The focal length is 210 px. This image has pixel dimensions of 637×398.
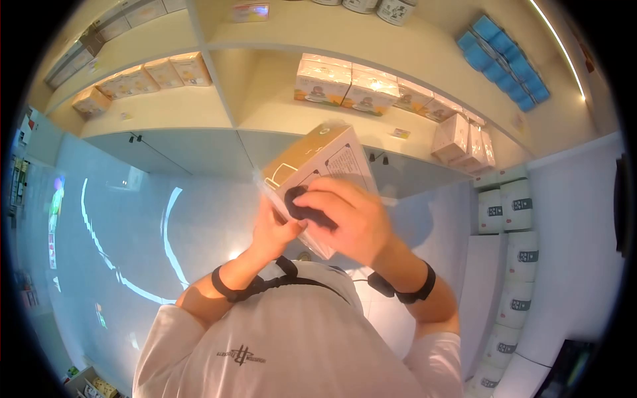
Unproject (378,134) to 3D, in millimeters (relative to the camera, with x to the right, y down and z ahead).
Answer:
(218, -264, 693)

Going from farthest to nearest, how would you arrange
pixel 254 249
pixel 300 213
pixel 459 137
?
pixel 459 137
pixel 254 249
pixel 300 213

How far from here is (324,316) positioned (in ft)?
1.044

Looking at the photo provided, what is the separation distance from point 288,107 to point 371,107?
29.8cm

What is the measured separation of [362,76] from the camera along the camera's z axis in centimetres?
54.7

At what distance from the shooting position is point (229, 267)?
32.4 cm

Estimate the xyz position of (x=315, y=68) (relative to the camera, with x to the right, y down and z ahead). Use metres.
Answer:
(-0.011, -0.422, 0.524)

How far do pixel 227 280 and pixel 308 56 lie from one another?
0.656 metres

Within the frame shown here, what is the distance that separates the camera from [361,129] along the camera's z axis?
690 millimetres

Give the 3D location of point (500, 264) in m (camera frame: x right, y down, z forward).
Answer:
(1.569, 0.499, 1.183)

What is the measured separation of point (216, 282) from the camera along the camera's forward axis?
12.63 inches

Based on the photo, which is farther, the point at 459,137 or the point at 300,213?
the point at 459,137

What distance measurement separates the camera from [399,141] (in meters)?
0.706

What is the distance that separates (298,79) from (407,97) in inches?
16.32

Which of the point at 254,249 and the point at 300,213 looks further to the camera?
the point at 254,249

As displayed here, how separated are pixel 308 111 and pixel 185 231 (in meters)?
1.526

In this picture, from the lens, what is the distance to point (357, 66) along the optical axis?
55.1 centimetres

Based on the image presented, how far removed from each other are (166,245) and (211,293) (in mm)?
2061

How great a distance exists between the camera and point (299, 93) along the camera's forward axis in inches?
24.31

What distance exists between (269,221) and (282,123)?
0.489 metres

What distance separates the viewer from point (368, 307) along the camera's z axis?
1.519 m

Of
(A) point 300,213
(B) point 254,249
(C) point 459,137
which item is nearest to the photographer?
(A) point 300,213
